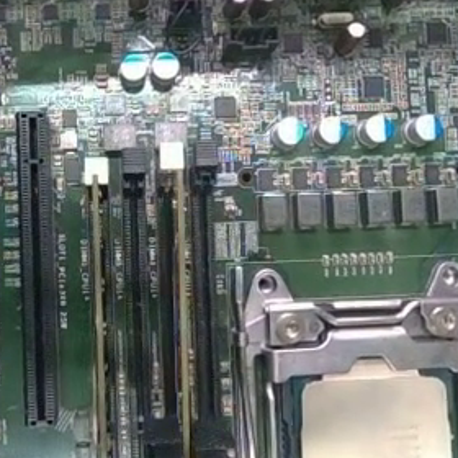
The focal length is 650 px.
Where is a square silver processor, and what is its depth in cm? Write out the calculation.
Position in the image: (378, 437)
Endpoints: (301, 439), (451, 433)
Size in the image = sqrt((451 - 301)**2 + (439 - 433)**2) = 150 px
Real size ~ 4.4 cm
Depth = focal length * real size / size in the image = 650 * 4.4 / 150 = 19.1 cm
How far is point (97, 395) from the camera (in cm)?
18.4
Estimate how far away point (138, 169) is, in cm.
17.6
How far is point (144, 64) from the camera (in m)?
0.189
